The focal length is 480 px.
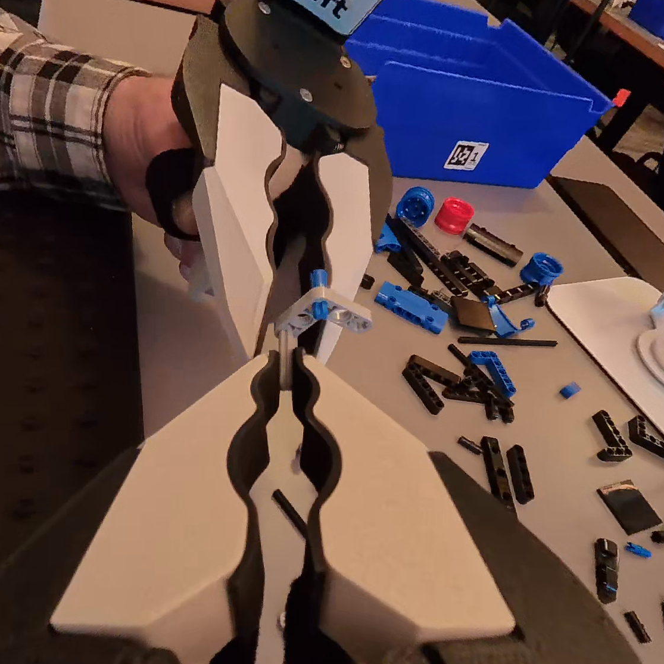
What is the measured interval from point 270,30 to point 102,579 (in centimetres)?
21.1

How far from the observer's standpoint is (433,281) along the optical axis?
1.410ft

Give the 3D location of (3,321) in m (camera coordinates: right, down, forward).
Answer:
(-0.174, -0.004, 0.239)

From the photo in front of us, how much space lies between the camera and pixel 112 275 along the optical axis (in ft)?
0.947

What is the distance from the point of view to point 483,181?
596mm

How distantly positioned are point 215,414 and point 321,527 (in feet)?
0.126

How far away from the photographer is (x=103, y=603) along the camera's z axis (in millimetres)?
58

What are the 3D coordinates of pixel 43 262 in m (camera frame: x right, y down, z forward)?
(-0.172, -0.038, 0.277)

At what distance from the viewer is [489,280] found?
1.460 ft

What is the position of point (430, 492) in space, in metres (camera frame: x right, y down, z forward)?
(0.017, 0.029, 0.083)

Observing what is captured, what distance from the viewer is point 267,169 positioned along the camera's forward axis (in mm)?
176

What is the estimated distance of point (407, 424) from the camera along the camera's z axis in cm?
30.9

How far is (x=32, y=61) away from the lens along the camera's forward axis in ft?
0.893

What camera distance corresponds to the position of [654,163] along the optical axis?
2461 millimetres
